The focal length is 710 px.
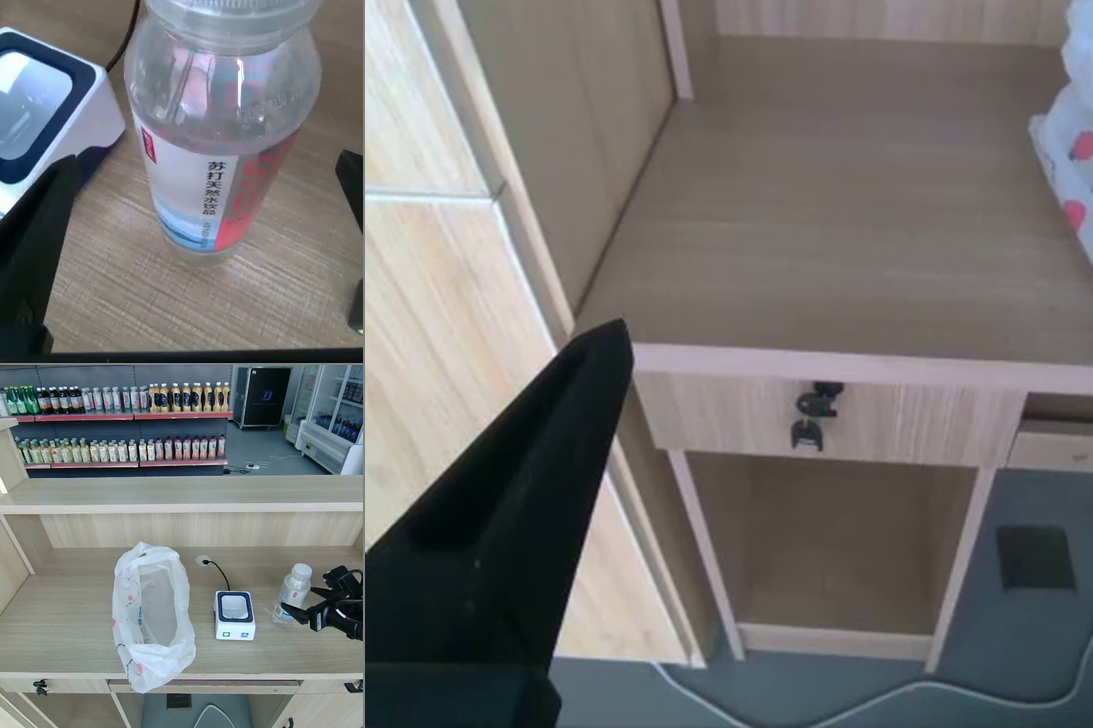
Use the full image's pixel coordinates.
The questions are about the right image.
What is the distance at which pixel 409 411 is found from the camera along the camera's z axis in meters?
0.61

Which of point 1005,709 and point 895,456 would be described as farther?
point 1005,709

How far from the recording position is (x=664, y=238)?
22.91 inches

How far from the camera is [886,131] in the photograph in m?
0.66

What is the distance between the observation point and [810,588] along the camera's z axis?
3.275 feet

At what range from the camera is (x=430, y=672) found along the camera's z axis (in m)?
0.07

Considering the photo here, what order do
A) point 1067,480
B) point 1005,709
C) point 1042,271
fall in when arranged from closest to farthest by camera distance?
point 1042,271 → point 1005,709 → point 1067,480

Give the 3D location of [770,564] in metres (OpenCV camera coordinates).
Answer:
(0.063, 0.289, 1.024)

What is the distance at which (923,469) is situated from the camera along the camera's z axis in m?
1.09

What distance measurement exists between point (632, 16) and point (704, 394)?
1.030 ft

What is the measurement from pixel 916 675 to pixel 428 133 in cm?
94.7

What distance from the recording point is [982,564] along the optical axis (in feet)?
3.60

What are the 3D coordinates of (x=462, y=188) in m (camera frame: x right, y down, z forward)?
(-0.147, -0.099, 0.433)

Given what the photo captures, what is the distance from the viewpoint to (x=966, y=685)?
1.00 meters

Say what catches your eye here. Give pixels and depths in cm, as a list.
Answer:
- drawer (819,409): 52.6 cm

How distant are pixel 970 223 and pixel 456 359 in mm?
407

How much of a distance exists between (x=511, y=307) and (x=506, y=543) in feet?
1.42

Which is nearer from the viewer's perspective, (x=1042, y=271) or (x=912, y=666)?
(x=1042, y=271)
